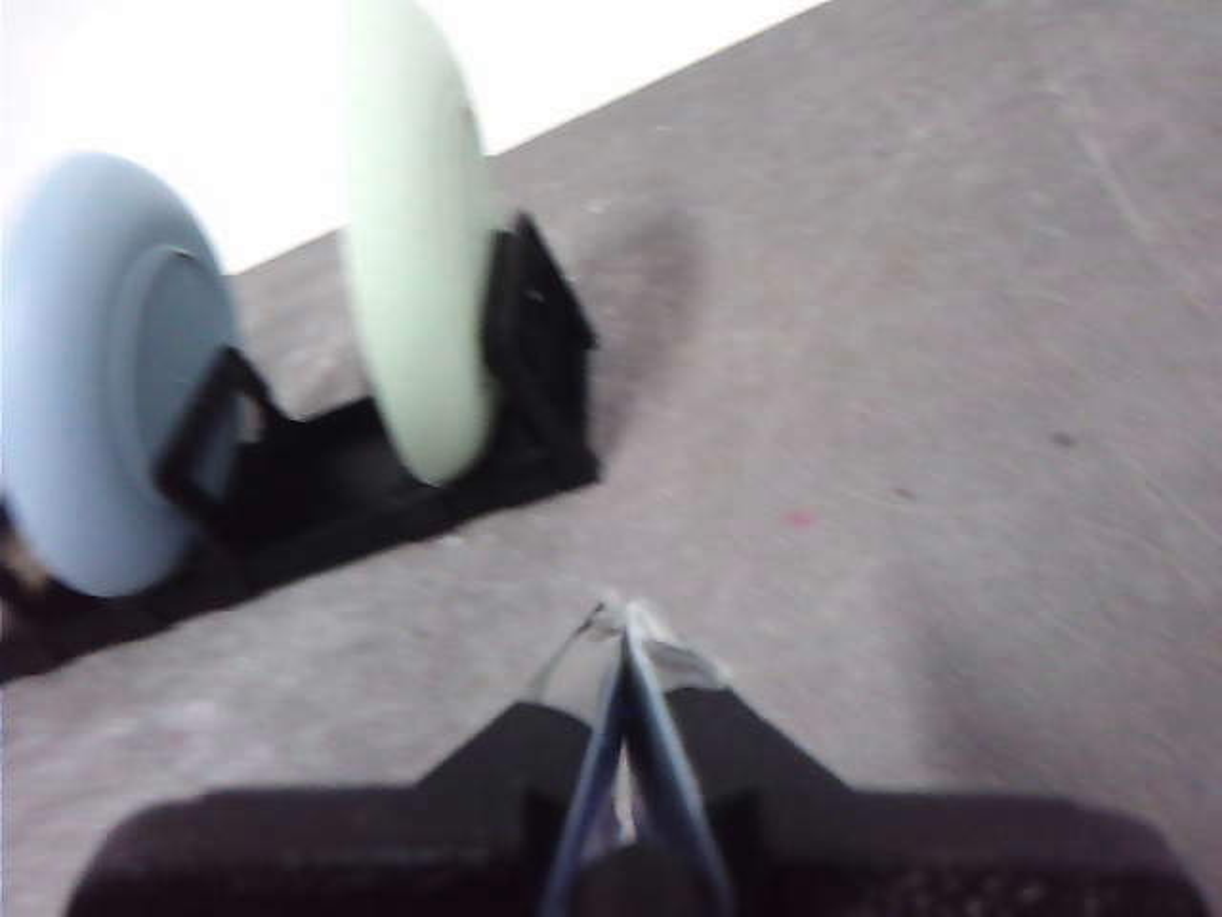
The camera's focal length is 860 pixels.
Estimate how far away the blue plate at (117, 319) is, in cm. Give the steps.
Physical size ≈ 18.5 cm
Edges: (118, 159), (118, 595)
Size in pixels = 595 − 159 = 436 px
Depth = focal length × physical size / size in pixels = 860 × 18.5 / 436 = 36.5 cm
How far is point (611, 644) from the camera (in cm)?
11.2
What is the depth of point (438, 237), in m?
0.287
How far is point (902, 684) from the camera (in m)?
0.248
